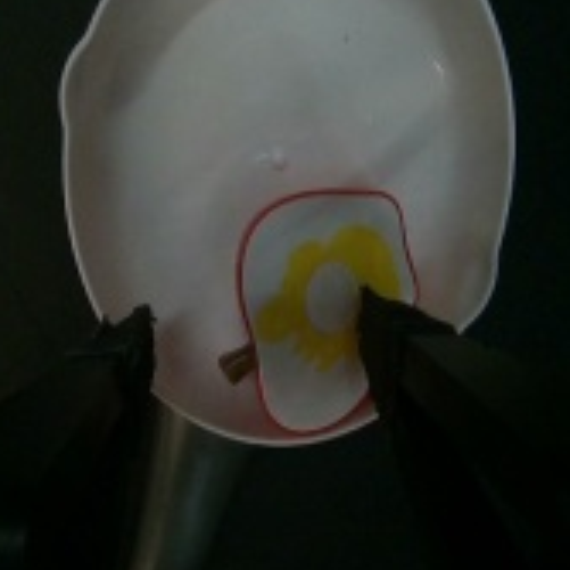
quick check: the spot at pixel 503,404 or the spot at pixel 407,29 closer to cam?
Answer:
spot at pixel 503,404
The spot at pixel 547,288 or the pan at 237,87, farther from camera?
Answer:
spot at pixel 547,288
From where the camera stands, is the spot at pixel 339,343 or the spot at pixel 199,558 closer?
Answer:
spot at pixel 339,343
Report the depth value at the spot at pixel 233,517. (Unit: cm) Digits only.
Answer:
19.2
What's the distance to the spot at pixel 42,308 from the camera position? (Unit: cm) Digits only.
Answer:
16.4
Measure the straight-line distance from the spot at pixel 199,558 to the pan at 237,87. (Unit: cm) Digits only.
Answer:
12.6
